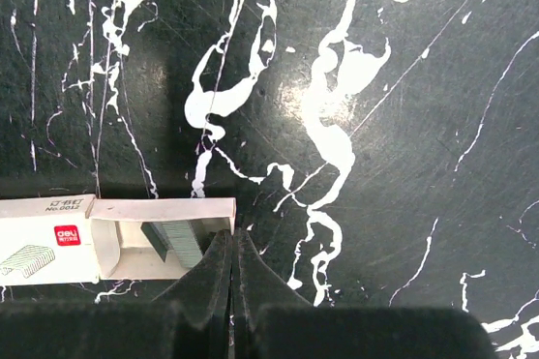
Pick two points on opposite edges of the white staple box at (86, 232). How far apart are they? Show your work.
True size ≈ 3.4 cm
Edge pixels: (85, 194), (89, 281)
Apparent size = √((89 − 85)² + (281 − 194)²) = 87 px
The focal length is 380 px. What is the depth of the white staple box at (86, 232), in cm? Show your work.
Depth = focal length × true size / apparent size = 380 × 3.4 / 87 = 14.9 cm
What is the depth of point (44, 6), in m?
0.112
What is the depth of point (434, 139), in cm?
13.8
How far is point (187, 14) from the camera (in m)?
0.114
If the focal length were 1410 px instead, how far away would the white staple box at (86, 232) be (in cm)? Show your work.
Depth = focal length × true size / apparent size = 1410 × 3.4 / 87 = 55.1 cm
